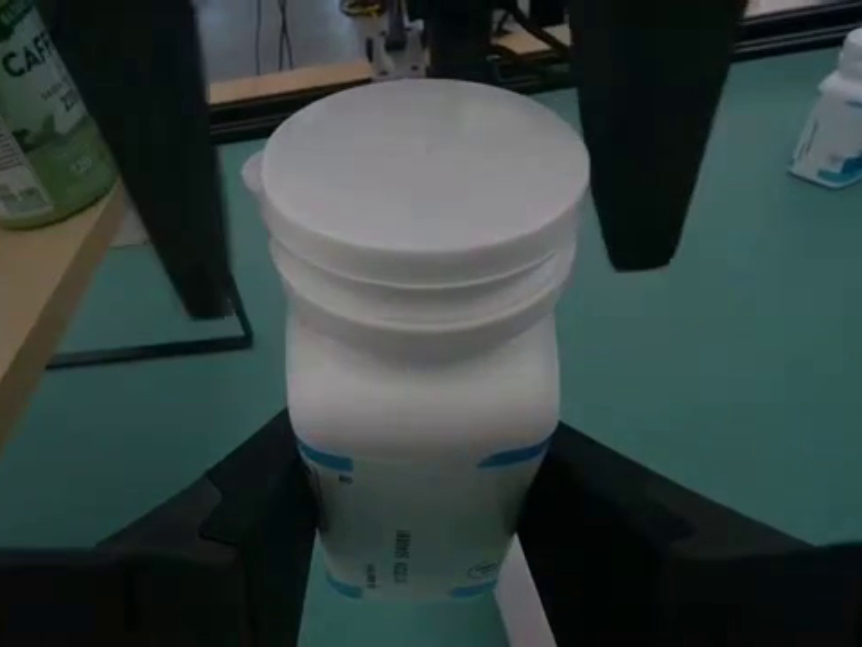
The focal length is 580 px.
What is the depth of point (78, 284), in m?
0.189
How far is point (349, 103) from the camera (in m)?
0.077
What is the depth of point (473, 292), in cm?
6.1
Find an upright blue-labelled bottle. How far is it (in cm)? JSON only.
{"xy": [421, 342], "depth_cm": 6.5}
